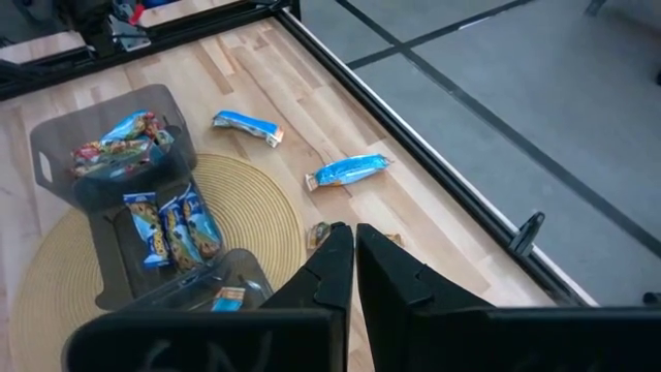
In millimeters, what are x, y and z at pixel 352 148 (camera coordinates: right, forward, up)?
(41, 566, 59)

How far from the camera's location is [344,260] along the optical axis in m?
0.08

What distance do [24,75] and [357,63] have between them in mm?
1728

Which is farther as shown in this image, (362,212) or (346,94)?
(346,94)

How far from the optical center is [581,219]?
1450mm

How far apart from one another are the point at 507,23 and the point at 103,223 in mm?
2741

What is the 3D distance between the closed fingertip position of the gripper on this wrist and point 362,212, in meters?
0.39

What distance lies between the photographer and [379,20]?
2371mm

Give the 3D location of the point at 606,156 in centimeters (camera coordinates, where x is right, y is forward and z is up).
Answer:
(139.2, 166.1, 13.3)

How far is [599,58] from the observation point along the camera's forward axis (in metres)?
2.13

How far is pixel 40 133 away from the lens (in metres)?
0.48

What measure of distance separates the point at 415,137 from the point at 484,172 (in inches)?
47.10

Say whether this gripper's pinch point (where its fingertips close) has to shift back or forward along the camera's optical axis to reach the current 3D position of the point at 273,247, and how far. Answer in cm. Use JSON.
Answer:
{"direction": "forward", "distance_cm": 35.2}

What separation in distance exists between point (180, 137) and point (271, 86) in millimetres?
234

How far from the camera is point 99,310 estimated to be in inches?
16.11

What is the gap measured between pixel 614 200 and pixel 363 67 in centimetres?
144.5

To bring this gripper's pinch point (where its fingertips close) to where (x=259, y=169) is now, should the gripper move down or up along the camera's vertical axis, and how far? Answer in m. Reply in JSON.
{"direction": "up", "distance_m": 0.040}

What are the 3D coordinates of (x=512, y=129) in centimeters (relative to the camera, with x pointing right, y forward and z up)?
(97.7, 176.7, 28.3)

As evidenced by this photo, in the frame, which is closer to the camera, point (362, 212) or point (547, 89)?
point (362, 212)

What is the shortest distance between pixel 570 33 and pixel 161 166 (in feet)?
9.24

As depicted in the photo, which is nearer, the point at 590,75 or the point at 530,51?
the point at 590,75

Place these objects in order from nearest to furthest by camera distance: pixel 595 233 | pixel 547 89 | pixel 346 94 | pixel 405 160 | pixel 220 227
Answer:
pixel 220 227
pixel 405 160
pixel 346 94
pixel 595 233
pixel 547 89

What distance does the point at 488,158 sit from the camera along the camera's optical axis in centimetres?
164.7

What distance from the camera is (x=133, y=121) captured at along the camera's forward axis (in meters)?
0.52

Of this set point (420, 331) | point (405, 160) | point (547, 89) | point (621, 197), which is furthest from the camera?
point (547, 89)

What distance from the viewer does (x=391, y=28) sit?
231.1 cm

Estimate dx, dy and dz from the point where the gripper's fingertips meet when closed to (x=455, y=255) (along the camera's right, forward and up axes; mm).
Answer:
(163, 347, -80)
